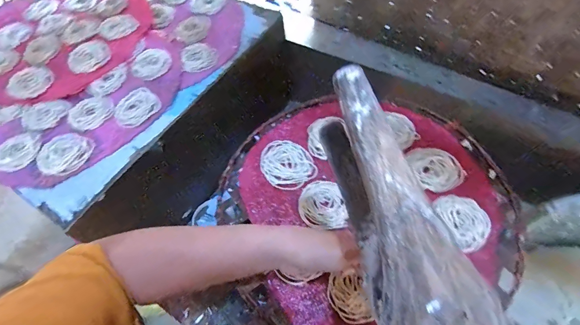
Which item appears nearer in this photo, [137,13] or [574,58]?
[574,58]

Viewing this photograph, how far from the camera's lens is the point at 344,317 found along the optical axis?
0.367 metres

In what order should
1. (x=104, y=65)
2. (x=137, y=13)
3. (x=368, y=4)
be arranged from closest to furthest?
(x=104, y=65) → (x=137, y=13) → (x=368, y=4)

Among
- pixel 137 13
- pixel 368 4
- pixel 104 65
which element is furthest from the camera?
pixel 368 4

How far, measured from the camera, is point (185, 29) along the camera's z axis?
63.2cm

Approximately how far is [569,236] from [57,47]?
3.137 ft

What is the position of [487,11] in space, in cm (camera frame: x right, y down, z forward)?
(35.5, -27.2, 58.9)

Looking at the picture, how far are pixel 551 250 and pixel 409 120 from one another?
0.336 metres

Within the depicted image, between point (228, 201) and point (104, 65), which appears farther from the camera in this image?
point (104, 65)

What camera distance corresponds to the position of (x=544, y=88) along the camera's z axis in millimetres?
640

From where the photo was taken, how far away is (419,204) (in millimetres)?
193

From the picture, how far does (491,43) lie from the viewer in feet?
2.064

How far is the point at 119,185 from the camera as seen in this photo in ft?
1.508

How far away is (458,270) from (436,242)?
0.019 meters

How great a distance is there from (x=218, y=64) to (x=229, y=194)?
246 mm

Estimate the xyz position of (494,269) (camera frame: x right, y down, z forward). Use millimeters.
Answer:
(243, 127, 386)

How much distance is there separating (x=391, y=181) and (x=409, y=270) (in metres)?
0.052

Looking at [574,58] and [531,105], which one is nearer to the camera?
[574,58]

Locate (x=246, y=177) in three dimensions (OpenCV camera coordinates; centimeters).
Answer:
(-6.3, 2.2, 47.5)

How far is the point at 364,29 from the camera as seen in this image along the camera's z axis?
785 mm

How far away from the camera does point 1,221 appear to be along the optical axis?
1.040 metres

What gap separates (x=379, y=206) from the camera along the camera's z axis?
196 millimetres

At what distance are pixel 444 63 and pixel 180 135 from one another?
1.867 ft
